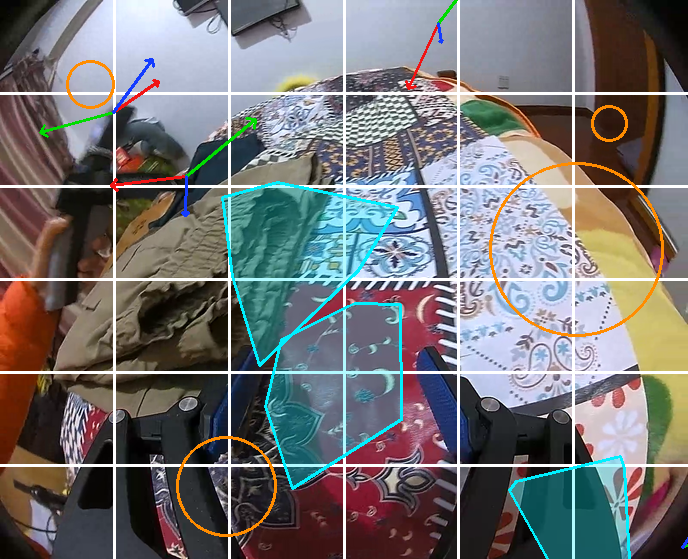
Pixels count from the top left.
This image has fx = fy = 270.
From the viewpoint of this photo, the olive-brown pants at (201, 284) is 14.1 cm away.
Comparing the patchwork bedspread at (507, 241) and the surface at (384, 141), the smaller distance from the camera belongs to the patchwork bedspread at (507, 241).
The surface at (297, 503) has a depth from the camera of 9.2 cm.
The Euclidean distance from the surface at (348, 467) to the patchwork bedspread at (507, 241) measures 17.3 cm.
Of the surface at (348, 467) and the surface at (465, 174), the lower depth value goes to the surface at (348, 467).
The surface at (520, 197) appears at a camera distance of 16.7 cm.
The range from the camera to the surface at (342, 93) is 55.0 cm.
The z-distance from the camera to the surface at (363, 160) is 37.5 cm.
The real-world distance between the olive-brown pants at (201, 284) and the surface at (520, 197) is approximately 23.7 cm.
